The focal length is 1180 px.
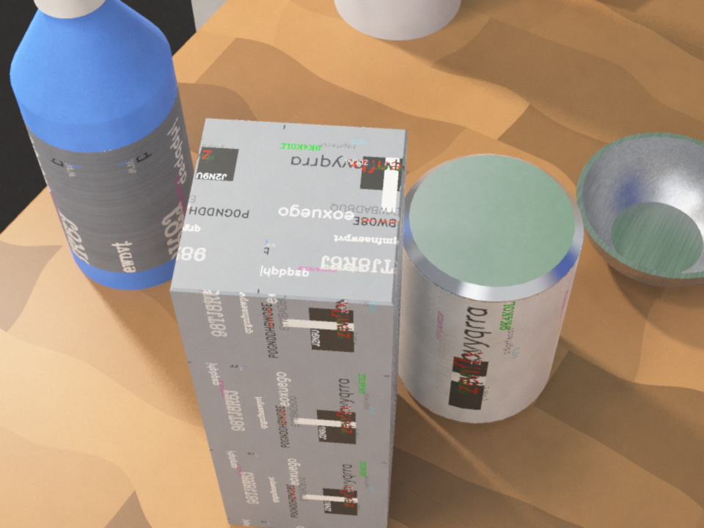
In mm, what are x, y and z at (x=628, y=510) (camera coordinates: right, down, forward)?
(121, 108, 516)

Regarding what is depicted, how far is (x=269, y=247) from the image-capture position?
0.370m

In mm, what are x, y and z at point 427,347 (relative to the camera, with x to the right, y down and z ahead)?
(32, 35, 498)

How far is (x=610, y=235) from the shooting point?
595 millimetres

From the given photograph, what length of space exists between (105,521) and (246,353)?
0.550 feet

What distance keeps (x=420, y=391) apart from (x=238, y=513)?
0.321 ft

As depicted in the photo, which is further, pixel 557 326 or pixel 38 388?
pixel 38 388

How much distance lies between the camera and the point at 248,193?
1.256ft

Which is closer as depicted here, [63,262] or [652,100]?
[63,262]

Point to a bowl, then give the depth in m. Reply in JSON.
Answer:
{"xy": [647, 207], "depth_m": 0.605}

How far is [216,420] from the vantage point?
17.01 inches

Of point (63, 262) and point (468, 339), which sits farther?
point (63, 262)

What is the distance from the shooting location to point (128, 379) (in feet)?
1.824

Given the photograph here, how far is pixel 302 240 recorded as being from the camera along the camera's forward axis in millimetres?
372

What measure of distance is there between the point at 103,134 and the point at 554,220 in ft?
0.620

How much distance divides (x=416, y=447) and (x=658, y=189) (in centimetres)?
19.1

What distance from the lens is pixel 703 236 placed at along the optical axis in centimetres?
59.4

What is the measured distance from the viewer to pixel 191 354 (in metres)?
0.394
